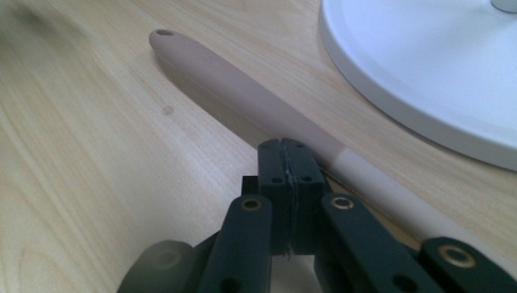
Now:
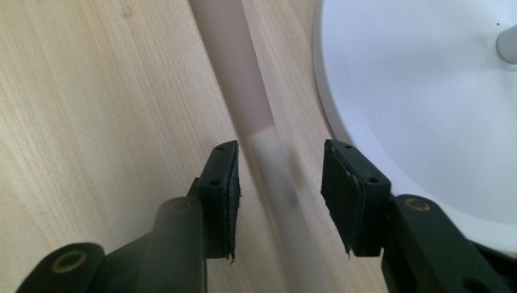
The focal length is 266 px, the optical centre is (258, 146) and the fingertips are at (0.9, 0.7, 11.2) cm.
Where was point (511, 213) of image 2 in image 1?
out of view
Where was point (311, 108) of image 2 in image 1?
[374, 118]
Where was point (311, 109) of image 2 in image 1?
[375, 119]
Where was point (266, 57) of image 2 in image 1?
[307, 96]
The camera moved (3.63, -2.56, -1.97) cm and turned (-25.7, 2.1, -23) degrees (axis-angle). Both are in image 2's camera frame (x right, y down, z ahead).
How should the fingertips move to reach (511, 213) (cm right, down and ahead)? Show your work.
Match in image 1: out of view, so can't triangulate
Depth by eye ≈ 13.1 cm
Right of the camera = (x − centre x) × depth / focal length = (511 − 258) × 13.1 / 266 = 12.5 cm
Down from the camera = (y − centre y) × depth / focal length = (213 − 146) × 13.1 / 266 = 3.3 cm
Offset = (right, down, depth) − fingertips = (12.5, 3.3, 13.1) − (0.9, 0.7, 11.2) = (11.6, 2.6, 1.9) cm
Between the fingers? no
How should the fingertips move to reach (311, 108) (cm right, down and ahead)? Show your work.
Match in image 1: (374, 118)
Lens distortion: small
Corrected for the turn = (374, 118) rotated by (25.7, -2.1, 23) degrees = (403, 42)
Parallax in x = 403 − 311 = 92 px
Pixels from centre = 403 − 258 = 145 px
Depth = (focal length × move right − pixels from centre × move ahead) / parallax = (266 × 3.63 − 145 × (-1.97)) / 92 = (965.58 − (-285.65)) / 92 = 1251.23 / 92 = 13.6 cm
Right of the camera = (x − centre x) × depth / focal length = (311 − 258) × 13.6 / 266 = 2.7 cm
Down from the camera = (y − centre y) × depth / focal length = (108 − 146) × 13.6 / 266 = -1.9 cm
Offset = (right, down, depth) − fingertips = (2.7, -1.9, 13.6) − (0.9, 0.7, 11.2) = (1.8, -2.6, 2.4) cm
Between the fingers? no
